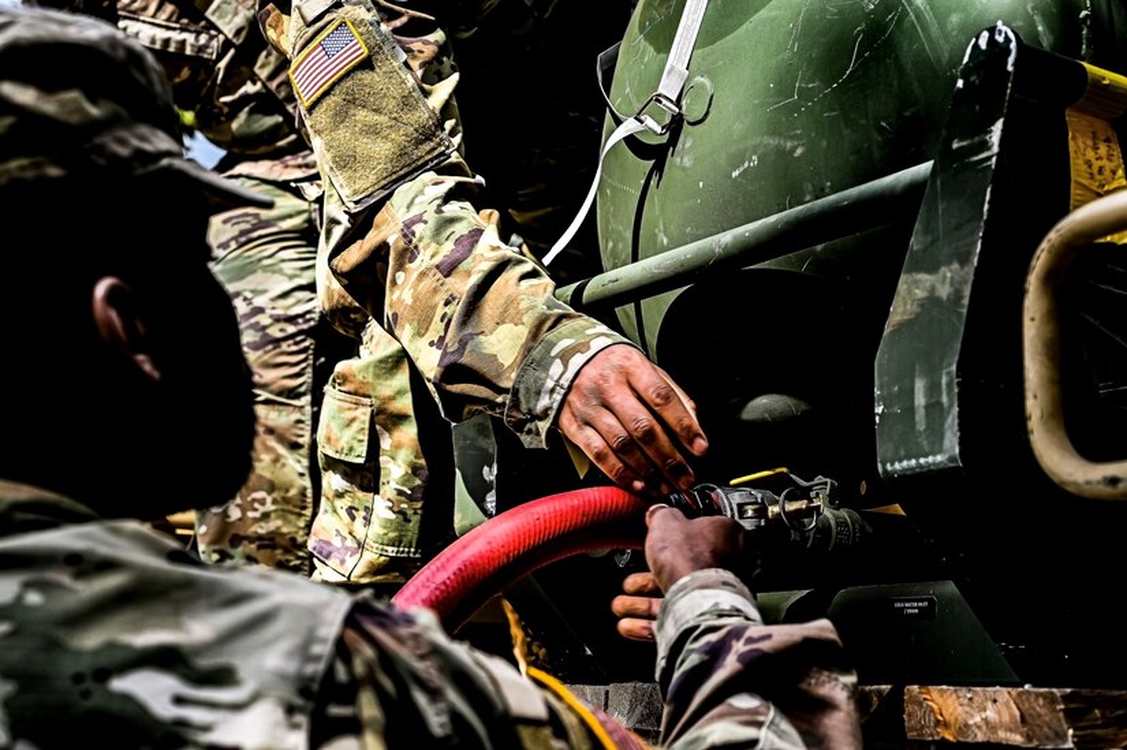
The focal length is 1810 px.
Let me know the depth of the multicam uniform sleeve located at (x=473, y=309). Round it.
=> 2.4 m
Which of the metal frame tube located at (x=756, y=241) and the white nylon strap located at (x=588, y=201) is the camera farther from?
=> the white nylon strap
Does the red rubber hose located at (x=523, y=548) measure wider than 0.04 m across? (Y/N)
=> Y
